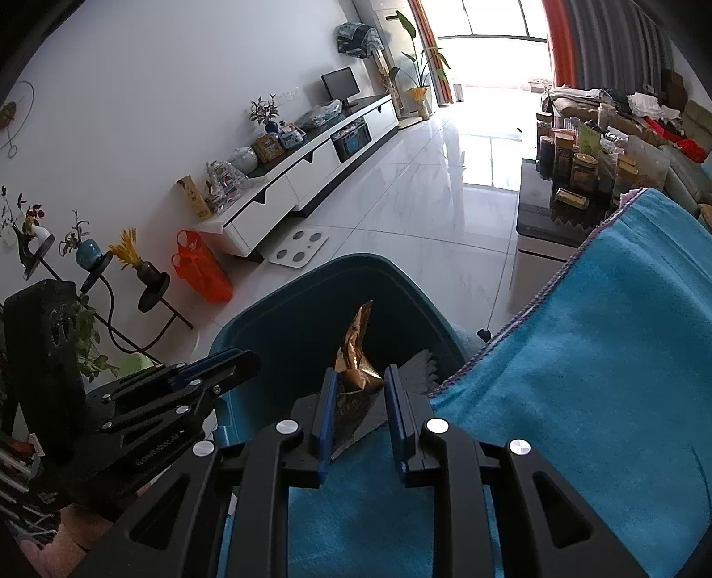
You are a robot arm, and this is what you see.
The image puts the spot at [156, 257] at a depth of 1.229 m.
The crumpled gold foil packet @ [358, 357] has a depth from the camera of 0.124 m.
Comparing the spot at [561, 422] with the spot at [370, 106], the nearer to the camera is the spot at [561, 422].
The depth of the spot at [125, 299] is 1.118 m.
